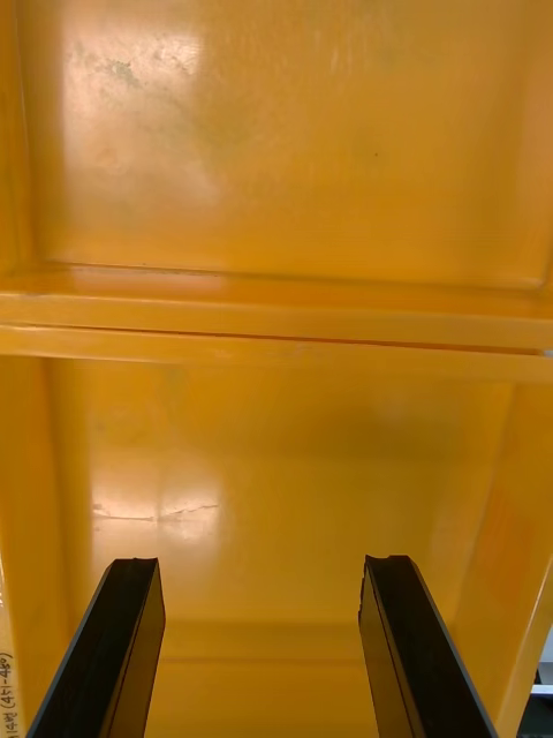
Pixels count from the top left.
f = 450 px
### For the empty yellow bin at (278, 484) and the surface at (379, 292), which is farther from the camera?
empty yellow bin at (278, 484)

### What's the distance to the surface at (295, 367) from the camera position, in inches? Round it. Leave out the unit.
9

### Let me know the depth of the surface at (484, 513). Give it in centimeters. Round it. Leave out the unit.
32

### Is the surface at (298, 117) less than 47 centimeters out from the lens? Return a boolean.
True

